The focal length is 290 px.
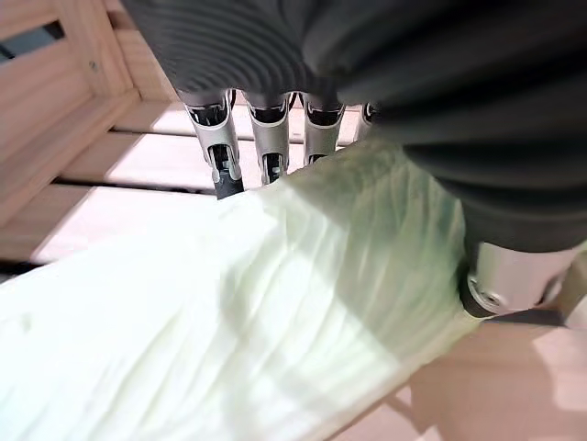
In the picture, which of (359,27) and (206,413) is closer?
(359,27)

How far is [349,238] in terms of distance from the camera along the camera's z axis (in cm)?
10.3

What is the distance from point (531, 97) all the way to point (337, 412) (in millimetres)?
101

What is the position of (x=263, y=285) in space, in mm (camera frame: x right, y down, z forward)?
(-13, 17, 102)

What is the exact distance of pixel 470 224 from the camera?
8.6cm

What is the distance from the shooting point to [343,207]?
0.347 feet

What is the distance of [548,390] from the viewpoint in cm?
12.0

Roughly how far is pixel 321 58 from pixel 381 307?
0.079 m

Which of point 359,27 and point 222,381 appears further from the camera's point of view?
point 222,381

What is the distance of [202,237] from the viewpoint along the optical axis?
11.2 cm

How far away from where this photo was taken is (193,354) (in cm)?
9.7

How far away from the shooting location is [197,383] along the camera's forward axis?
0.305 feet

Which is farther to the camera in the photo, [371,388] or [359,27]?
[371,388]

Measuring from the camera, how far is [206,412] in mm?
91

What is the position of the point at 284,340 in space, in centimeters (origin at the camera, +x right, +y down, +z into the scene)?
(-0.5, 3.5, 9.7)

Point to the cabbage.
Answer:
[274, 312]

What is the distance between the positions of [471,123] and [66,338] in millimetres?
141

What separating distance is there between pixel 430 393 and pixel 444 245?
6.3cm
